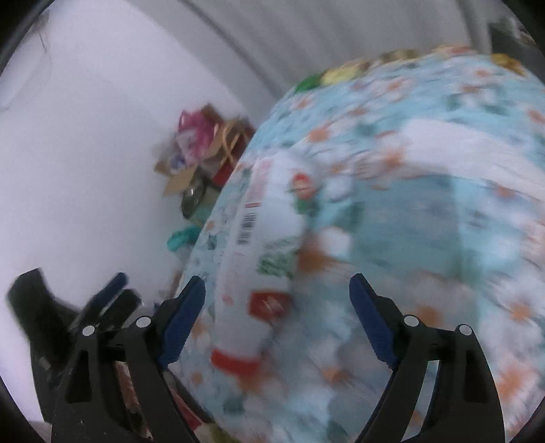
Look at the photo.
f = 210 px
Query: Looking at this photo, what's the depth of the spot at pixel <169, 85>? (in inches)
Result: roughly 32.7in
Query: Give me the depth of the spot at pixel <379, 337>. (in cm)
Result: roughly 6.6cm
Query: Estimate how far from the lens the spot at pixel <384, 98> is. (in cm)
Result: roughly 21.5cm
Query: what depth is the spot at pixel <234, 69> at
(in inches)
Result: roughly 35.2in
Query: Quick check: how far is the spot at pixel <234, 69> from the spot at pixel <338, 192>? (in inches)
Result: roughly 42.3in
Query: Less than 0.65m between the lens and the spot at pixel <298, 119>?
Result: yes
